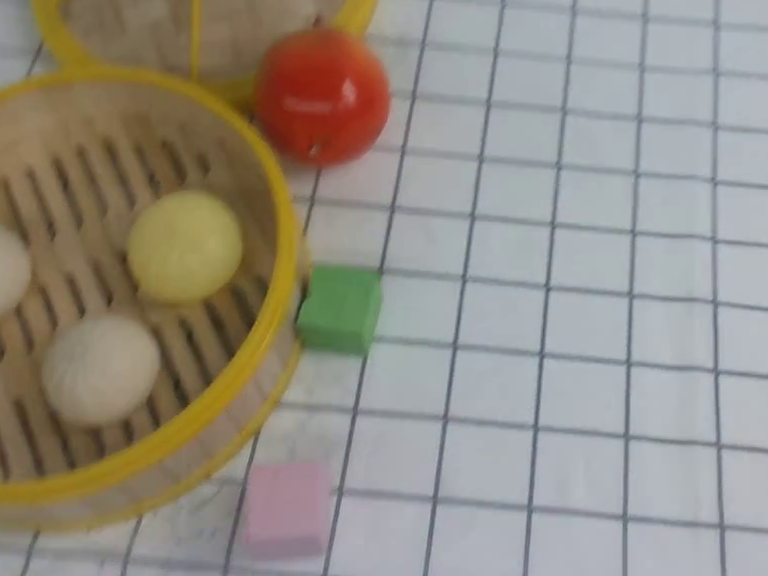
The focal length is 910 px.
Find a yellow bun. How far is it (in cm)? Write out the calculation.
Location: (183, 237)
Edges: (129, 266), (240, 228)
Apparent size = sqrt((240 - 129)^2 + (266 - 228)^2) = 117 px
Physical size: about 5.8 cm
Depth = focal length * physical size / apparent size = 910 * 5.8 / 117 = 45.1 cm
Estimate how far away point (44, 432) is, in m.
0.444
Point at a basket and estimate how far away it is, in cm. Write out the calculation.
Location: (89, 140)
Edges: (69, 71), (69, 528)
Apparent size = 528 - 71 = 457 px
Physical size: about 24.0 cm
Depth = focal length * physical size / apparent size = 910 * 24.0 / 457 = 47.8 cm
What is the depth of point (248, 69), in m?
0.555
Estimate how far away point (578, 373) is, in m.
0.498
